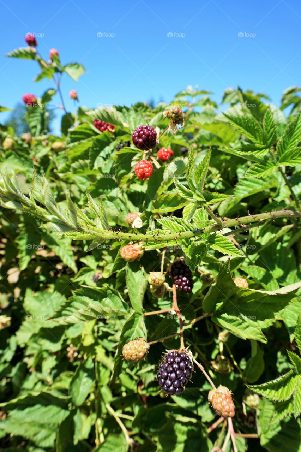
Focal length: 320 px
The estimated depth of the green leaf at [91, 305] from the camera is 21.0 centimeters.
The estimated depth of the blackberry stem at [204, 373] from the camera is 17.7 centimeters.
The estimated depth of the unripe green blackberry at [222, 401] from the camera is 18.9 centimeters.
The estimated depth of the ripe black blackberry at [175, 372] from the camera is 18.3 centimeters.
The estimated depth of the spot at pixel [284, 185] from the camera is 25.7 centimeters.
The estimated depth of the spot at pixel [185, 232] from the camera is 16.6 centimeters.
